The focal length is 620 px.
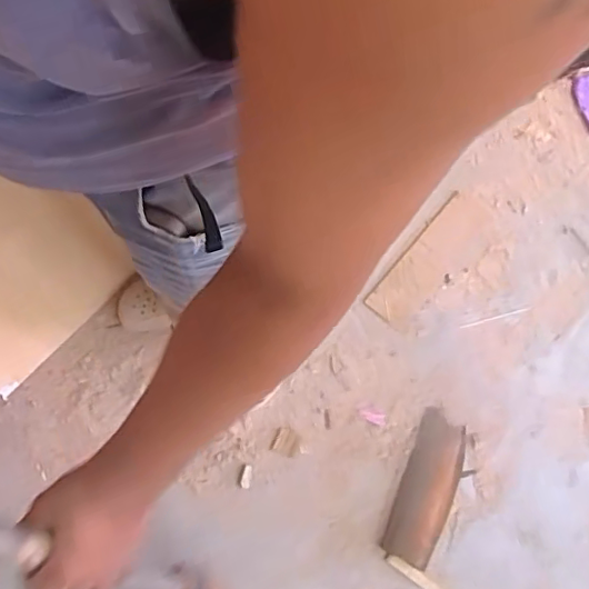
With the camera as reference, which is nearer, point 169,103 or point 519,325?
point 169,103

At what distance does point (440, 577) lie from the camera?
1.21 meters

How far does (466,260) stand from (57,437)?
97.0cm

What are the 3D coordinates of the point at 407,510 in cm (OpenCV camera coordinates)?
(22.5, 43.0, 123.6)

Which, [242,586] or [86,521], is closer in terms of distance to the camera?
[86,521]

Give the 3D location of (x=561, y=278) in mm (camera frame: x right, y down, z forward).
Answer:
(604, -36, 1402)

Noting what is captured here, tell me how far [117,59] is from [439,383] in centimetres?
119.6

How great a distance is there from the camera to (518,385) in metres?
1.32

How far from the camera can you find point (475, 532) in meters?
1.24

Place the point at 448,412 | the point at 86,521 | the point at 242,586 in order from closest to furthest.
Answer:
the point at 86,521, the point at 242,586, the point at 448,412

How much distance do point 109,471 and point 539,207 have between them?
132.1 centimetres

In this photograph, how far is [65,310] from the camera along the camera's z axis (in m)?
1.24

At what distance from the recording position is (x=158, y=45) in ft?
0.73

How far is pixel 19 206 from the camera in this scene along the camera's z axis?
3.379 ft

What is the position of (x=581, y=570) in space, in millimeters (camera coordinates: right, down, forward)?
(575, 552, 1241)

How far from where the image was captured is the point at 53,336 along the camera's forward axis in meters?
1.26

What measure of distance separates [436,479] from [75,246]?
33.41 inches

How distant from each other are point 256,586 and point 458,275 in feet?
2.59

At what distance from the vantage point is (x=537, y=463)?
1.28 metres

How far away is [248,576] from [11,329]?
2.106ft

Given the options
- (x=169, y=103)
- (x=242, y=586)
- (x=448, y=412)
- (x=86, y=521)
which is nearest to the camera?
(x=169, y=103)

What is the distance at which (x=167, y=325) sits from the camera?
1.28 m

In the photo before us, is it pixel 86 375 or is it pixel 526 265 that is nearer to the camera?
pixel 86 375
